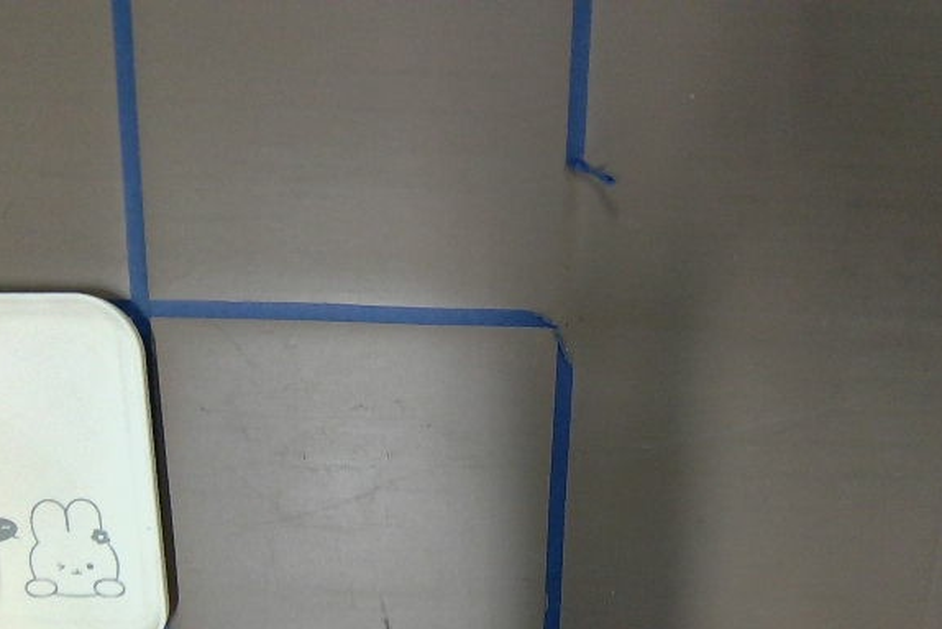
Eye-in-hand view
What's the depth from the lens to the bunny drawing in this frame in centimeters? approximately 45.6 centimeters
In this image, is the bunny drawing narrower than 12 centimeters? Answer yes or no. yes
